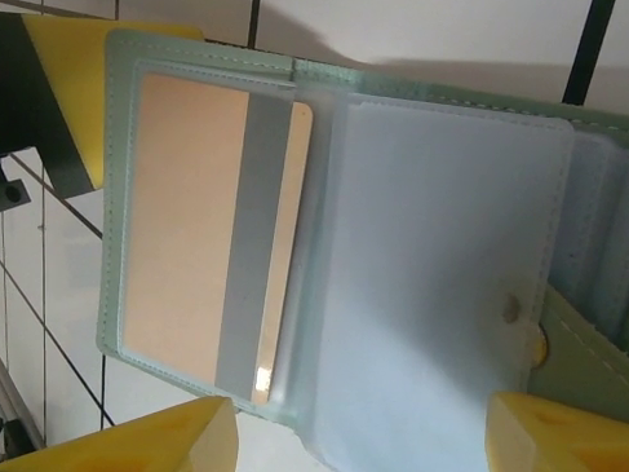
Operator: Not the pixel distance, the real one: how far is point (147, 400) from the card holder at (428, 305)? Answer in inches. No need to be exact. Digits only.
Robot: 7
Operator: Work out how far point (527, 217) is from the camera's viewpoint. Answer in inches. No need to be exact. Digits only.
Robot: 3
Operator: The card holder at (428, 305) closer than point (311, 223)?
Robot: Yes
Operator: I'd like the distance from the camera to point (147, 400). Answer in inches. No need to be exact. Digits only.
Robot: 10
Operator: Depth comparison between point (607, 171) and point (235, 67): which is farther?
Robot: point (235, 67)
